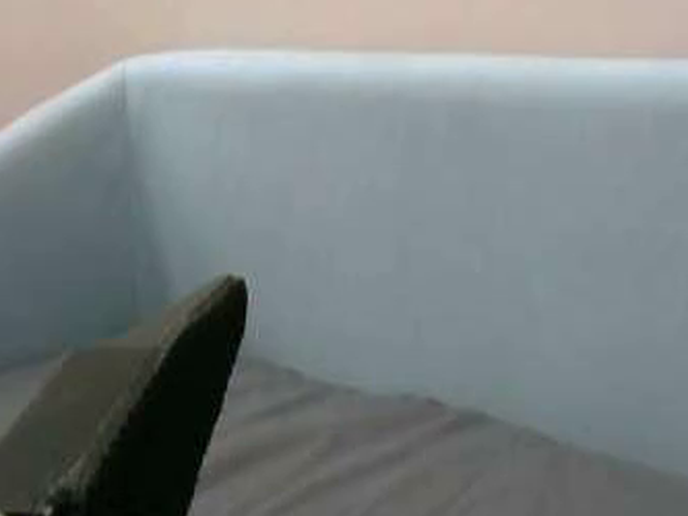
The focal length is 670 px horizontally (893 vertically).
The estimated depth of the point at (153, 65) from the camera is 1111 mm.
Seen from the camera, the point at (575, 44) lies at a depth of 780 mm.
The Euclidean distance from the point at (575, 44) to the point at (498, 281) measures 246 mm.
Straight-line distance, the point at (457, 153) to the point at (153, 65): 570 mm.
Seen from the camera, the point at (498, 281) lies at a depth of 717 mm.
